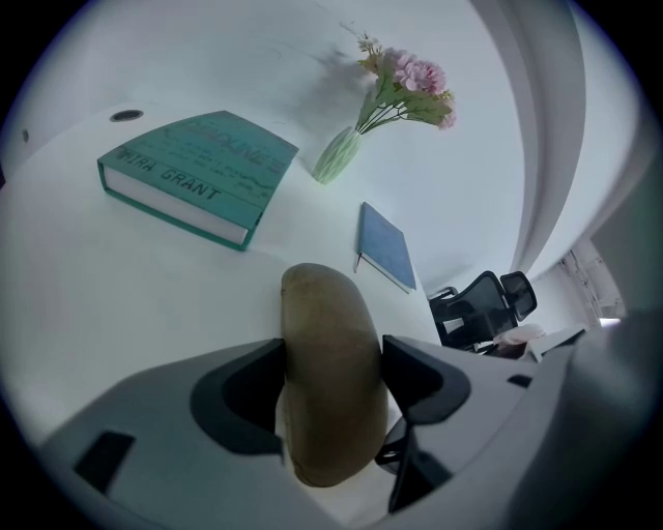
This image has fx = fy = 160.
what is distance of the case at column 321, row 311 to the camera Approx. 10.6 cm.
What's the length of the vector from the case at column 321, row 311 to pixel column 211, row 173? Approx. 15.2 cm.
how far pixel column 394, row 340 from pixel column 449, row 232 Approx. 69.1 cm.
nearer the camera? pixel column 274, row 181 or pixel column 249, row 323 Pixel column 249, row 323.
